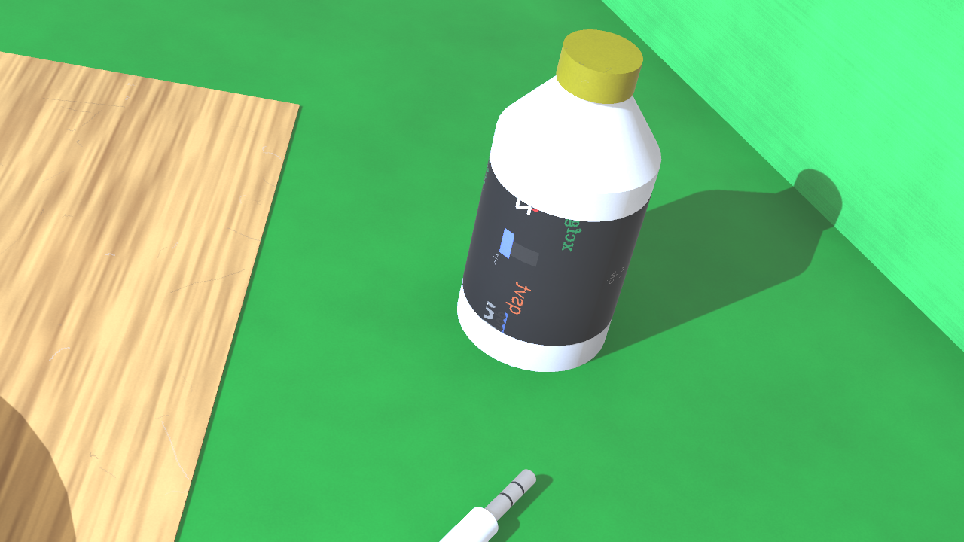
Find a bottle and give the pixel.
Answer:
[560,210]

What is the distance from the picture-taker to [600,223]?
1.703 ft

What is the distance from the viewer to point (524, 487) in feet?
1.665

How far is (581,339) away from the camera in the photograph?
22.10 inches

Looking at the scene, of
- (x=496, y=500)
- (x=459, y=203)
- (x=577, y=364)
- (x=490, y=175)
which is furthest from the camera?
(x=459, y=203)

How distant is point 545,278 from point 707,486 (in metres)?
0.102

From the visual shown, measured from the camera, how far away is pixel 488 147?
2.242ft

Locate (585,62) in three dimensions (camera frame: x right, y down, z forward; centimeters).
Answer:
(3.7, -7.5, 49.8)

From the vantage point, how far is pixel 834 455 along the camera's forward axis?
22.05 inches

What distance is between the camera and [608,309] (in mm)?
561

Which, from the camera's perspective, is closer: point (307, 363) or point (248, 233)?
point (307, 363)

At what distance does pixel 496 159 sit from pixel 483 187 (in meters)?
0.021

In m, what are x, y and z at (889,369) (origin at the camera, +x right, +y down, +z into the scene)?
(0.179, 0.044, 0.607)

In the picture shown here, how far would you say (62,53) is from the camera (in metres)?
0.680

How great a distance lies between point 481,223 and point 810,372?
0.535 ft

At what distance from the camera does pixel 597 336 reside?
0.569 metres

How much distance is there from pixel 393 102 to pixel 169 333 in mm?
205
